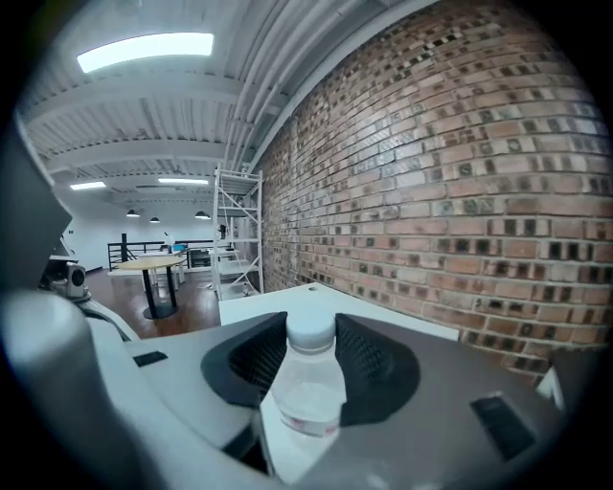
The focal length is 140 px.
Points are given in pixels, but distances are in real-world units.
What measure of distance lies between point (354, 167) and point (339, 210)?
23.9 centimetres

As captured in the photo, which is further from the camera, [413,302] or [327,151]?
[327,151]

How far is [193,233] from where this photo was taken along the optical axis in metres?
3.896

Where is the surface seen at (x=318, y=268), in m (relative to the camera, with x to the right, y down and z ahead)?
(0.066, 0.173, 0.958)

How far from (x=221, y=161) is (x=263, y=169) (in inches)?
54.95

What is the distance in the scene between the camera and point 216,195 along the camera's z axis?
5.255 feet

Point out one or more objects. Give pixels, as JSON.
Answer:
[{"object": "small clear bottle", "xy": [309, 392]}, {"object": "round table", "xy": [154, 262]}]

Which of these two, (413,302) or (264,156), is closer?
(413,302)

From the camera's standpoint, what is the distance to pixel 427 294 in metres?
0.424

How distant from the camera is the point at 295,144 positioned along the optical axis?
1170 mm

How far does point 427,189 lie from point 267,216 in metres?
1.662

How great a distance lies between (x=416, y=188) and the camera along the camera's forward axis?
0.448 meters

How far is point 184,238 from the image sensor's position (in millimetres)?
3746

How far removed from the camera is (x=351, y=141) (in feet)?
2.199

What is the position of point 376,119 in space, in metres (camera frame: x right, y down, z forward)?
(0.329, -0.597, 0.531)

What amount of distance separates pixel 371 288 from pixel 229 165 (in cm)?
346.3

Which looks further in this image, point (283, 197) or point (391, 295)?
point (283, 197)

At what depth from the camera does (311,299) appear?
710mm
